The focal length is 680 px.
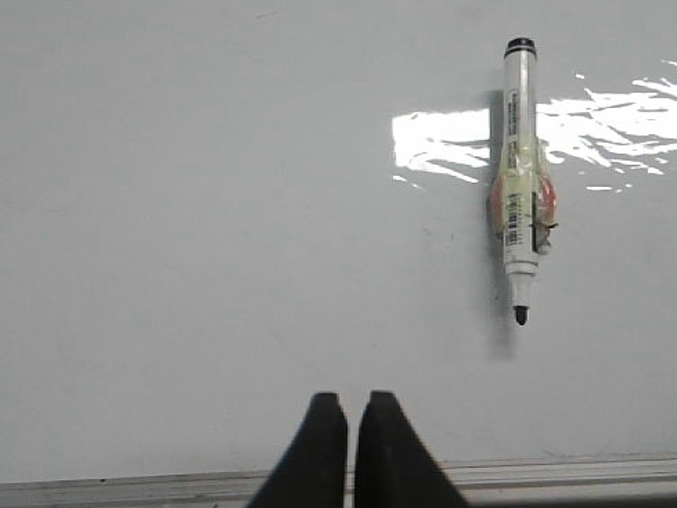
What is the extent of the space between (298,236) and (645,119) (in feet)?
0.594

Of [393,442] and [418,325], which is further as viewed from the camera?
[418,325]

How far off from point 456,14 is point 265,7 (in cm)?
10.3

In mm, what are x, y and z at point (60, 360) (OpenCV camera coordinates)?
(-124, 48, 310)

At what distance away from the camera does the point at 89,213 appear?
0.334 meters

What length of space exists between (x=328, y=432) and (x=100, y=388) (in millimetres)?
235

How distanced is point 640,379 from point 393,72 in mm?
190

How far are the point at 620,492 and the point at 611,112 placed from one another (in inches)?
7.03

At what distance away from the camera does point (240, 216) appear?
0.330 m

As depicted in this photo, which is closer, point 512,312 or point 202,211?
point 512,312

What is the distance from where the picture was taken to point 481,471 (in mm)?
286

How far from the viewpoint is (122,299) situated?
0.319 metres

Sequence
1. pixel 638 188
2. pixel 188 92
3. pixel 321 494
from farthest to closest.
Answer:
pixel 188 92 → pixel 638 188 → pixel 321 494

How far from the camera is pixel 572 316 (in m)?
0.305

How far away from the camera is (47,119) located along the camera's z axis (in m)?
0.354

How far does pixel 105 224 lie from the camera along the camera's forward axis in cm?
33.2

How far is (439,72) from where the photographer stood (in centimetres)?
35.2

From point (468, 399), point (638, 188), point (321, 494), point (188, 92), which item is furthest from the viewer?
point (188, 92)

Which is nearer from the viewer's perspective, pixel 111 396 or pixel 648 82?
pixel 111 396

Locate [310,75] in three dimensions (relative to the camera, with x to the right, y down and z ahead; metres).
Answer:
(-0.014, -0.093, 0.356)

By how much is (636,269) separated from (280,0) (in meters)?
0.230

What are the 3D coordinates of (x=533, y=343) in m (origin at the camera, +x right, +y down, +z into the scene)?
(0.087, 0.040, 0.302)

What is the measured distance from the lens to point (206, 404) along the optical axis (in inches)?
11.84
